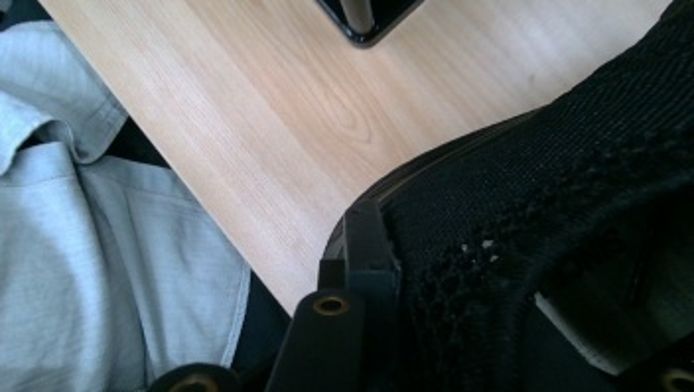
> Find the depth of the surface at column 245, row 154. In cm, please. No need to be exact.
It's 30cm away.
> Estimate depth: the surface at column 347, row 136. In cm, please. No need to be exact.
The surface at column 347, row 136 sits about 29cm away.
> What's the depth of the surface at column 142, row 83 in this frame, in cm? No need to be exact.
31cm.
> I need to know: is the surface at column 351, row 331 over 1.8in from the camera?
Yes
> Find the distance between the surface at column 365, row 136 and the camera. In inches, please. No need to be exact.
Around 11in.
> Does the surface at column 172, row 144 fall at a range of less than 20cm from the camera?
No
